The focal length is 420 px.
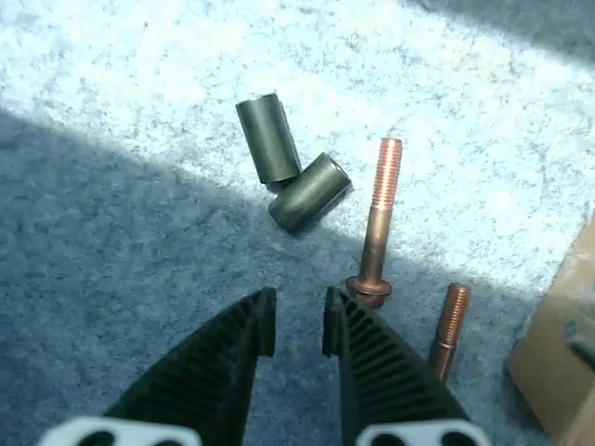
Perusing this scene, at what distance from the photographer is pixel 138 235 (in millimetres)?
194

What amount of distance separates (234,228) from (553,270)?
0.480ft

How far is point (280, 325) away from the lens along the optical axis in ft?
0.669

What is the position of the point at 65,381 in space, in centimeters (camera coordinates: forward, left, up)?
(21.9, 12.6, -8.2)

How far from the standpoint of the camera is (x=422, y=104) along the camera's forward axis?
174mm

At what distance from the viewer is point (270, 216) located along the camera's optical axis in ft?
0.622

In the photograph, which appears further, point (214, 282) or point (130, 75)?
point (214, 282)

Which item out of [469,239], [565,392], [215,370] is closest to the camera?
[215,370]

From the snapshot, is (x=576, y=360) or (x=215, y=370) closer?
(x=215, y=370)

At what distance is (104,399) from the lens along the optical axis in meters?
0.221

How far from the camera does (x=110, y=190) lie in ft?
0.620

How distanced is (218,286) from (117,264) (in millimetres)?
48

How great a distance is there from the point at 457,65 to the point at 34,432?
0.284 meters

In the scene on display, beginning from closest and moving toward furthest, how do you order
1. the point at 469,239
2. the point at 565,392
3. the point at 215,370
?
the point at 215,370 → the point at 565,392 → the point at 469,239

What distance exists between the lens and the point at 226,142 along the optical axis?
0.596 feet

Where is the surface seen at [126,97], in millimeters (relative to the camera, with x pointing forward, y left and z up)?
(178, 77, 53)

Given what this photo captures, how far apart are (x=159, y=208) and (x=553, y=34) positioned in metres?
0.180

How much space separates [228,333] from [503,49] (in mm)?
151

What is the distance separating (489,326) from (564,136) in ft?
0.299

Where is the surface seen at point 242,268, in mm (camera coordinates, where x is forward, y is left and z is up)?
(197, 31, -21)

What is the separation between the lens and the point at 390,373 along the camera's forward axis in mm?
92

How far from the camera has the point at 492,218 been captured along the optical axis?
0.609ft

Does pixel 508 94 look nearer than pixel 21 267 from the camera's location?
Yes
